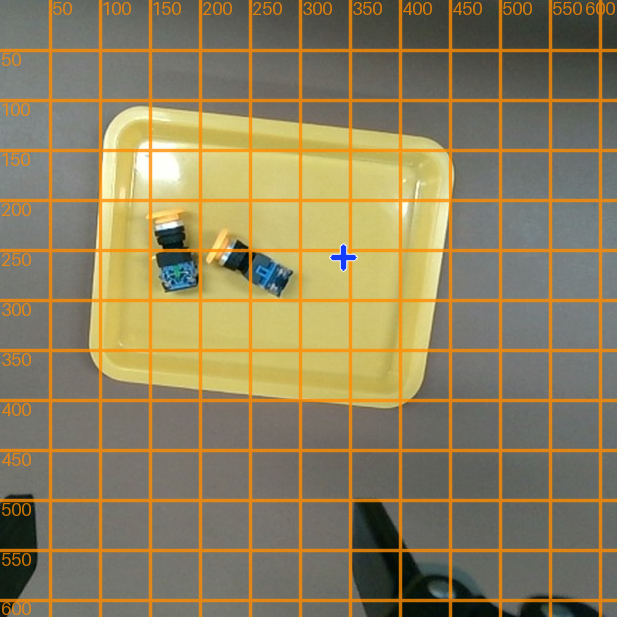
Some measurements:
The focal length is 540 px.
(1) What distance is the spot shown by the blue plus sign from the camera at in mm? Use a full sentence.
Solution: The camera sees the spot shown by the blue plus sign at a depth of 551 millimeters.
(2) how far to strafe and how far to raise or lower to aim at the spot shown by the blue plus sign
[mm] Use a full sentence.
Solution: Aligning the claw with the spot shown by the blue plus sign in the tool frame takes 125 millimeters right and 73 millimeters up.
